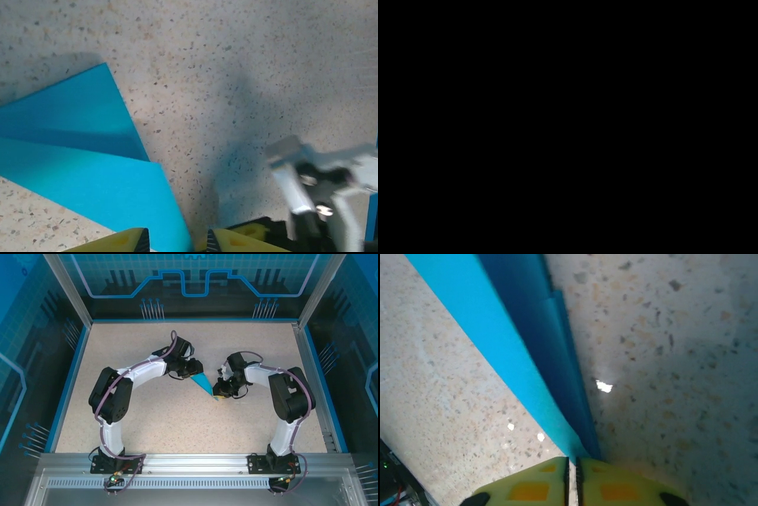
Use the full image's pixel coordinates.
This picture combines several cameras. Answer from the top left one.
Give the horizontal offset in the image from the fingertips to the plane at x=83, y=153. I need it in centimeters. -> 5.6 centimeters left
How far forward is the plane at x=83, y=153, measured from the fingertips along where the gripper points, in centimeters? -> 6.2 centimeters
